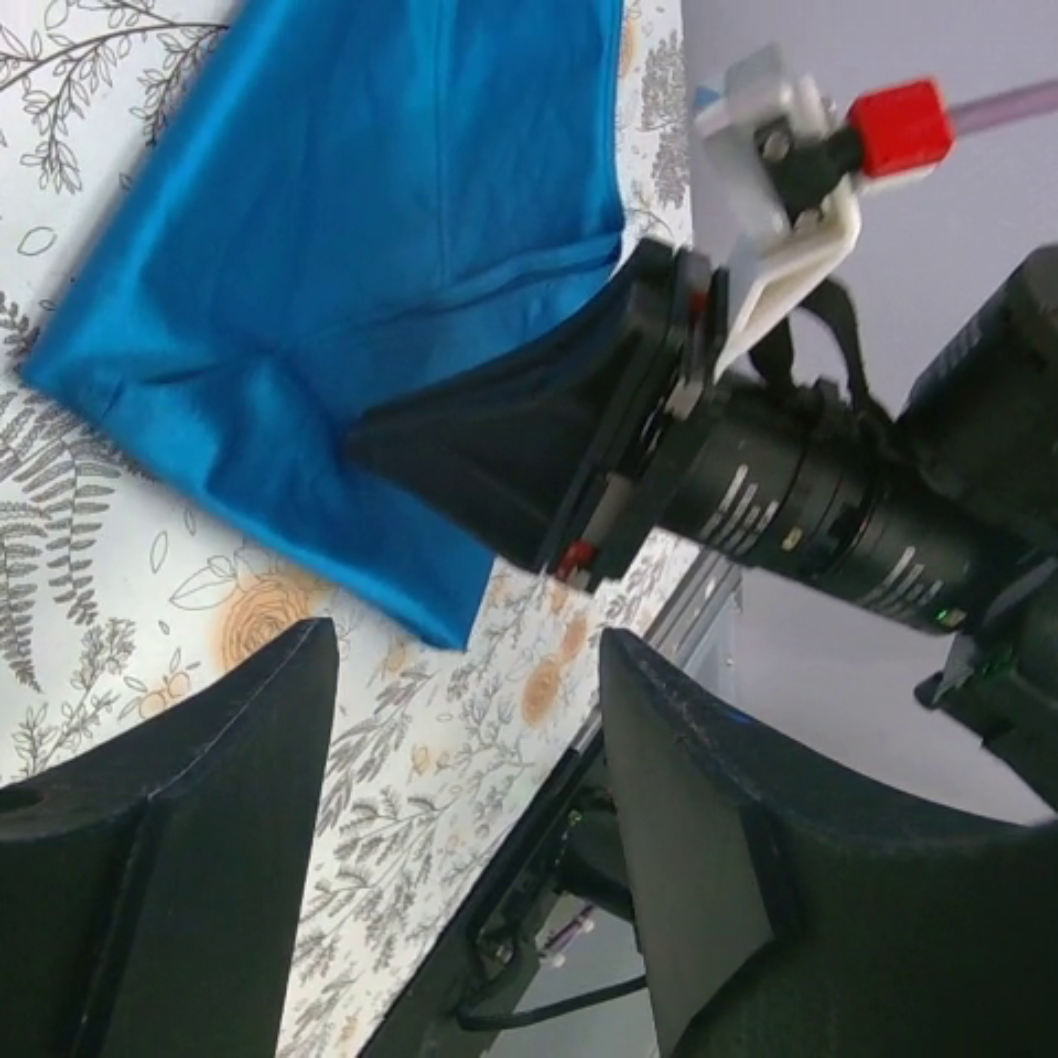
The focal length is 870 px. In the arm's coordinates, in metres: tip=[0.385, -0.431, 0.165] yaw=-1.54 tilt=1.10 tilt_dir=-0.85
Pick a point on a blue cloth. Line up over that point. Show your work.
Blue cloth: pixel (373, 203)
Going straight down, the gripper lands at: (24, 521)
Error right in the image ~ 0.130 m
Error up in the image ~ 0.087 m
Image right, in the arm's axes = (cos(yaw), sin(yaw)) = (cos(-1.54), sin(-1.54)) = (0.031, -1.000)
Image up, in the arm's axes = (-sin(yaw), cos(yaw)) = (1.000, 0.031)
Move = error right * image right + error up * image up = 0.130 * (0.031, -1.000) + 0.087 * (1.000, 0.031) = (0.091, -0.127) m
New position = tip + move = (0.385, -0.431) + (0.091, -0.127) = (0.476, -0.558) m
Length of the move = sqrt(0.091**2 + (-0.127)**2) = 0.156 m
Lined up to begin with (within 0.02 m)? 0.156 >= 0.02, so no
